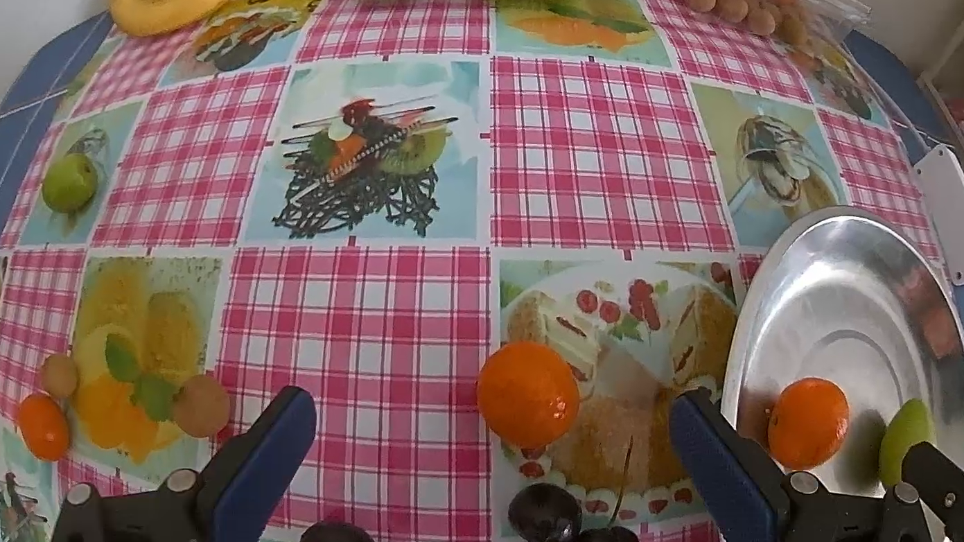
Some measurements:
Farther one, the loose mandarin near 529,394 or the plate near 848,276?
plate
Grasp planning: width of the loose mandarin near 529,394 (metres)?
0.037
